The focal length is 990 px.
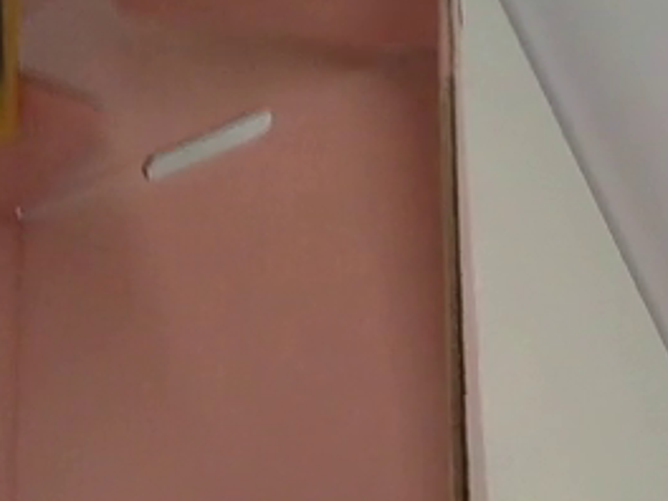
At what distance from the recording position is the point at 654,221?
562 millimetres

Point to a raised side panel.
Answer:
[231, 456]

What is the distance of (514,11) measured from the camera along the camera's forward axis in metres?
0.58

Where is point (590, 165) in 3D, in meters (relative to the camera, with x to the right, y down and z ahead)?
(0.149, -0.049, 0.566)

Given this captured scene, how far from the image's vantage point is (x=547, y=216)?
0.49 meters

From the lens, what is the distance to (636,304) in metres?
0.52

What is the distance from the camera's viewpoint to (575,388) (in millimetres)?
443

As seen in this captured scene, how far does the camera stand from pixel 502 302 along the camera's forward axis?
0.43m

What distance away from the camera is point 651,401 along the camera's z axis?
0.48 m

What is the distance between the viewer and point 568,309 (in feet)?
1.53
